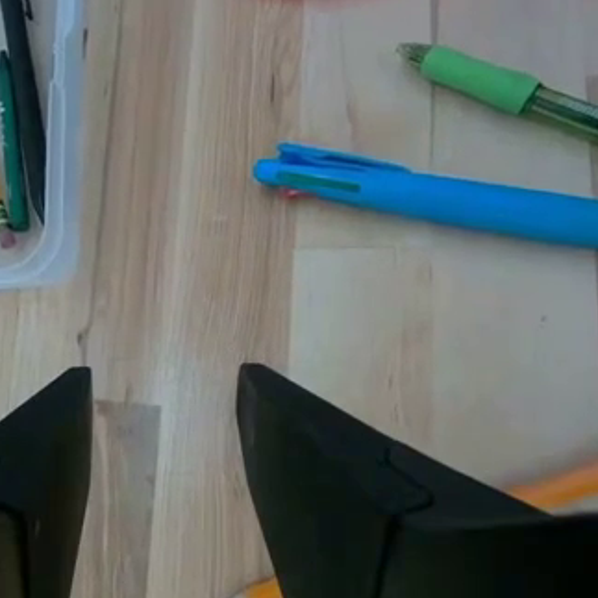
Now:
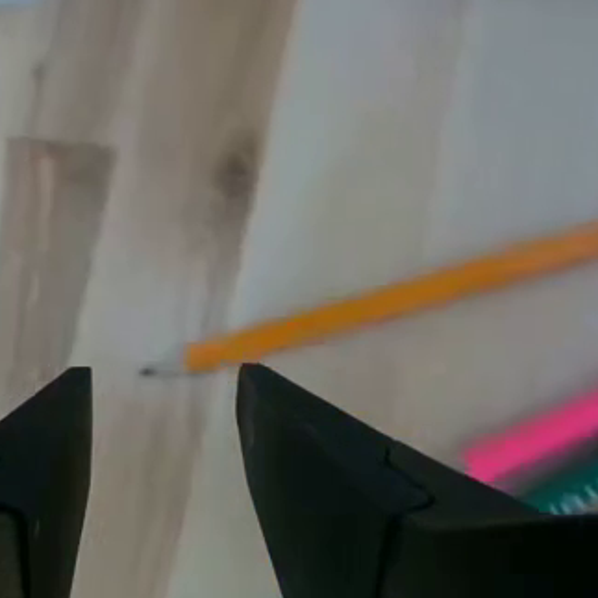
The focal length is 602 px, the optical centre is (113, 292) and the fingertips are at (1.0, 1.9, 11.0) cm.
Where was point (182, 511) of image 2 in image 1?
out of view
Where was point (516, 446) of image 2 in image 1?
out of view
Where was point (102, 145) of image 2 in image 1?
[146, 404]
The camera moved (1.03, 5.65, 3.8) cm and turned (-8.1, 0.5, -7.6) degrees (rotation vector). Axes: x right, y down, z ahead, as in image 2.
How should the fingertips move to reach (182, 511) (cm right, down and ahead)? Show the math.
Same point in image 1: out of view, so can't triangulate
Depth ≈ 16.5 cm
Right of the camera = (x − centre x) × depth ÷ focal length = (182 − 113) × 16.5 ÷ 602 = 1.9 cm
Down from the camera = (y − centre y) × depth ÷ focal length = (511 − 292) × 16.5 ÷ 602 = 6.0 cm
Offset = (right, down, depth) − fingertips = (1.9, 6.0, 16.5) − (1.0, 1.9, 11.0) = (0.9, 4.1, 5.5) cm
Between the fingers? no
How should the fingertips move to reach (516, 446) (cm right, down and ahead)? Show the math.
Same point in image 1: out of view, so can't triangulate
Depth ≈ 13.6 cm
Right of the camera = (x − centre x) × depth ÷ focal length = (516 − 113) × 13.6 ÷ 602 = 9.1 cm
Down from the camera = (y − centre y) × depth ÷ focal length = (446 − 292) × 13.6 ÷ 602 = 3.5 cm
Offset = (right, down, depth) − fingertips = (9.1, 3.5, 13.6) − (1.0, 1.9, 11.0) = (8.1, 1.6, 2.6) cm
Between the fingers? no
